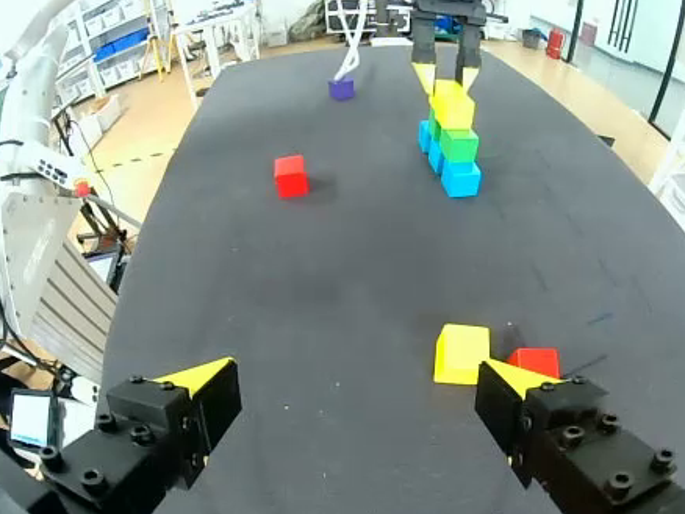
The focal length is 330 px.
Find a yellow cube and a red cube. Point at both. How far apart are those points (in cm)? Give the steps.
Yellow cube: pixel (462, 346), depth ~ 19.3 cm
Red cube: pixel (288, 169), depth ~ 31.4 cm
Gap in the image plane ~ 19.5 cm
Depth gap = 31.4 - 19.3 = 12.1 cm
Straight-line distance = sqrt(gap in the image plane**2 + depth gap**2) = sqrt(19.5**2 + 12.1**2) = 22.9 cm
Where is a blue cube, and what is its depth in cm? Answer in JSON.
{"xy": [462, 177], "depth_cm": 31.4}
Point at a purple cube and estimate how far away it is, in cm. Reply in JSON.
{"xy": [340, 88], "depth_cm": 47.5}
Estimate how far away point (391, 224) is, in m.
0.305
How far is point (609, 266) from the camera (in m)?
0.269
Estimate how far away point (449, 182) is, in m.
0.324
